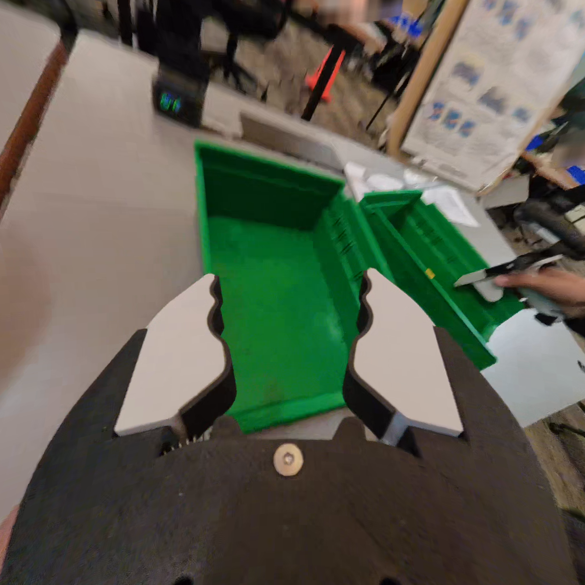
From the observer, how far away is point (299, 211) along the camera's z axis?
1.263ft

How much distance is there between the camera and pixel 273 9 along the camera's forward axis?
1303 millimetres

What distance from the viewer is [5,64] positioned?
33.0 centimetres

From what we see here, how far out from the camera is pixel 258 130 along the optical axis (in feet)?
1.714

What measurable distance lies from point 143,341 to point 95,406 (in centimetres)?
2.4

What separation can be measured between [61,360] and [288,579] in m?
0.262

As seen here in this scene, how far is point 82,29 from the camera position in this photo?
1521 millimetres

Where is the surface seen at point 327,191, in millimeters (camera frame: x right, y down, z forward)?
(52, -150, 365)

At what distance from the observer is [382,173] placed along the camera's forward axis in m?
0.692

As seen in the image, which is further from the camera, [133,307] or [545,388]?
[545,388]

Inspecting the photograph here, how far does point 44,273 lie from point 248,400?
232mm

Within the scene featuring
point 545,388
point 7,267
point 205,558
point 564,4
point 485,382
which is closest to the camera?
point 205,558

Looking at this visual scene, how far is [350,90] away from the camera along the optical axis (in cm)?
331.5

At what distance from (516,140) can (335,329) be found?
544 mm

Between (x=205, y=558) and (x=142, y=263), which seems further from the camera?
(x=142, y=263)

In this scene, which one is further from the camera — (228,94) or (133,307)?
(228,94)

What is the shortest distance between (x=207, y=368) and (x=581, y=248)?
1.802 ft

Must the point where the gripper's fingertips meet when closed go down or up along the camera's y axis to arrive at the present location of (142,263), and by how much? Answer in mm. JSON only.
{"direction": "up", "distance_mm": 23}

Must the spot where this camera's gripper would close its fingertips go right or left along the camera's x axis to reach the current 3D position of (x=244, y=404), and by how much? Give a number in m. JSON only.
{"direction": "left", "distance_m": 0.049}

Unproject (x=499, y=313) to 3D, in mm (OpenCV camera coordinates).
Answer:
(372, 38, 441)

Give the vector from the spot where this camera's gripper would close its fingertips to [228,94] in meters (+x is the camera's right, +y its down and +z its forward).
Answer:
(-0.141, -0.426, 0.396)

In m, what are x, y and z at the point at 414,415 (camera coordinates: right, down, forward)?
(0.030, 0.031, 0.061)

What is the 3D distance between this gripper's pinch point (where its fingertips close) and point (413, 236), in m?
0.482

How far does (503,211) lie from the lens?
3529 millimetres

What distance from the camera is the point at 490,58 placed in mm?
380

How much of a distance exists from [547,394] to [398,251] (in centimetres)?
48.3

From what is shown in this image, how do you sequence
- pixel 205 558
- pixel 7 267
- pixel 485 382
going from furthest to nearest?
1. pixel 7 267
2. pixel 485 382
3. pixel 205 558
